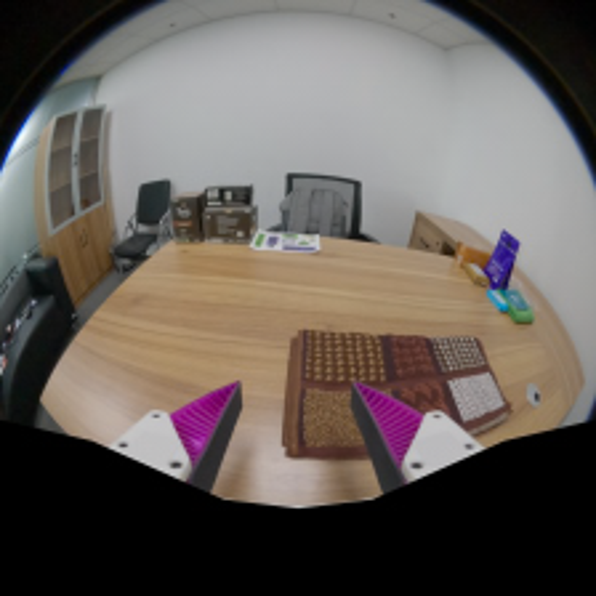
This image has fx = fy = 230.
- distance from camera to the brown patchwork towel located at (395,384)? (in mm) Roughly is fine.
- approximately 277 mm
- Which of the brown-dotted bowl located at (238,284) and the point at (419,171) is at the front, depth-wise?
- not in this picture
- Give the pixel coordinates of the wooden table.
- (214,320)
